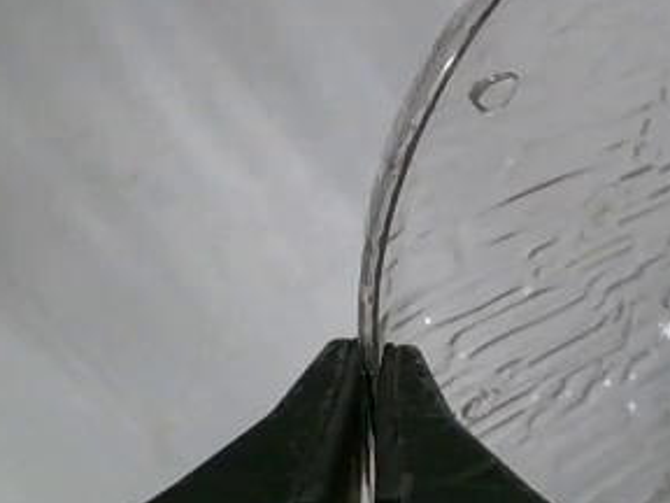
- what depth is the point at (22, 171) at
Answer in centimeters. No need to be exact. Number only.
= 25
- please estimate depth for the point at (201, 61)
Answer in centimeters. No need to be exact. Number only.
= 27
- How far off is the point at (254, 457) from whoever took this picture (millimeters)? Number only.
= 95
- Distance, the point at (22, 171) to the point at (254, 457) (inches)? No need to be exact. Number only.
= 7
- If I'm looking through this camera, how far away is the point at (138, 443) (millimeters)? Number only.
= 276
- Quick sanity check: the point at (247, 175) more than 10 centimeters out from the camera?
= yes
